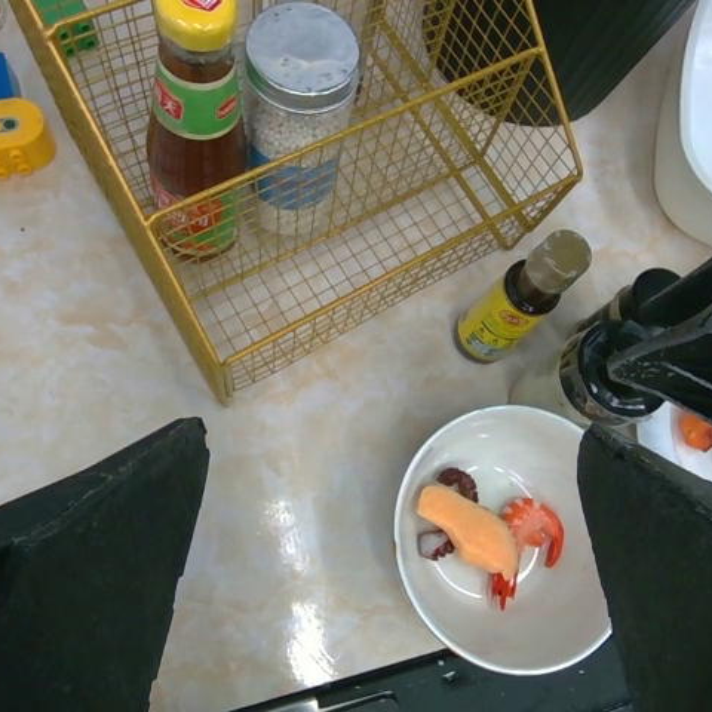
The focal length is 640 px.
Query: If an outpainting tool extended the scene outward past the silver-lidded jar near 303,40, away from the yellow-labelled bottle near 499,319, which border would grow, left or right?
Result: left
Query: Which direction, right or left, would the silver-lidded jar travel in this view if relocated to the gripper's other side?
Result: right
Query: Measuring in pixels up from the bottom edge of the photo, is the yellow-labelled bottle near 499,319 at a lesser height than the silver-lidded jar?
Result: yes
